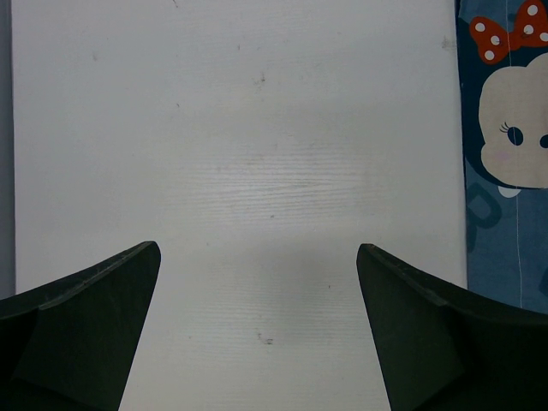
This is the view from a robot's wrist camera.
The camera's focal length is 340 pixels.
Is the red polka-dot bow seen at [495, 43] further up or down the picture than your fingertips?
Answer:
up
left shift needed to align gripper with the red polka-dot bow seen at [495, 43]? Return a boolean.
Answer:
false
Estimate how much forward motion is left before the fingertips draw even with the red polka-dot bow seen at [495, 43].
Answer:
25.8 centimeters
